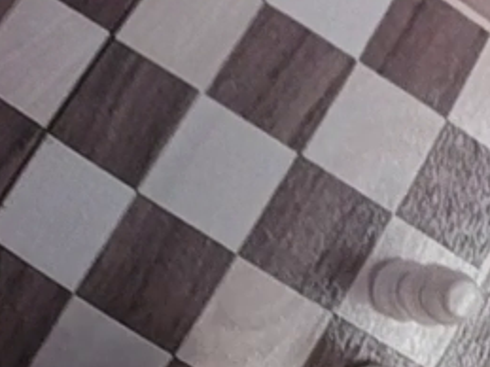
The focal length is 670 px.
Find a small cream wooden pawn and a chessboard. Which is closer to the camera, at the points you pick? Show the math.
Small cream wooden pawn: at (417, 292), depth ≈ 14.4 cm
Chessboard: at (180, 78), depth ≈ 17.4 cm
Comparison: 14.4 < 17.4
Answer: small cream wooden pawn
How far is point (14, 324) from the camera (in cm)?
16.2
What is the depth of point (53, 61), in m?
0.172
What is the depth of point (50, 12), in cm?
17.4
